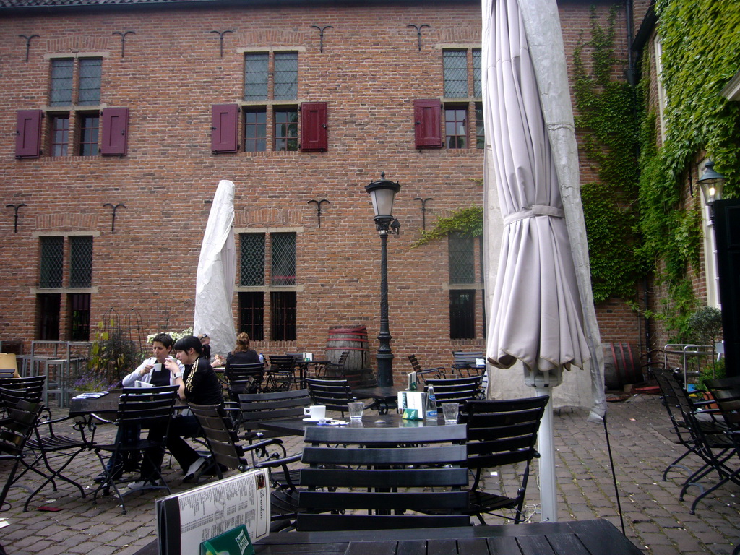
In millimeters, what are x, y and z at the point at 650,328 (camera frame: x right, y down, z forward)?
(5422, 987, 10789)

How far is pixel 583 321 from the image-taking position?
9.32ft

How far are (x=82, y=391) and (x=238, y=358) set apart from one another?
2882 mm

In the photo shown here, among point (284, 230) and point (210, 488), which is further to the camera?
point (284, 230)

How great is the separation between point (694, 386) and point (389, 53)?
336 inches

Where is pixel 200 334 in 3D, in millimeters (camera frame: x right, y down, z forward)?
(-2327, 789, 7652)

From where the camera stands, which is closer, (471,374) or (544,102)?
(544,102)

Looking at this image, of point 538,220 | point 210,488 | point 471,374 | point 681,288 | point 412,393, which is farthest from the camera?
point 471,374

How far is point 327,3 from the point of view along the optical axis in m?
11.9

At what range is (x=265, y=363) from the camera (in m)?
9.61

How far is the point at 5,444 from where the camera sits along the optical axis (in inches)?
158

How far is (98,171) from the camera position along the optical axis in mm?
11734

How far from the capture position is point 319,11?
11.9m

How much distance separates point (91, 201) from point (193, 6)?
4.68m

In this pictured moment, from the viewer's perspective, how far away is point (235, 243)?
38.1 feet

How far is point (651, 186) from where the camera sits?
10039 mm

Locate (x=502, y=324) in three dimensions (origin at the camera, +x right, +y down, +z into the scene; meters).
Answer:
(0.67, 0.23, 2.80)

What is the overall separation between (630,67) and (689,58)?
3.48m

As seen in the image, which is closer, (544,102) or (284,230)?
(544,102)

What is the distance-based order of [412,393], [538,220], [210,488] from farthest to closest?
1. [412,393]
2. [538,220]
3. [210,488]

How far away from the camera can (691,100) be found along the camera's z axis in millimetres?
8055

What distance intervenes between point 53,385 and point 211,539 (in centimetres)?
1030

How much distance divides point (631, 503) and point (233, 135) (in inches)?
396
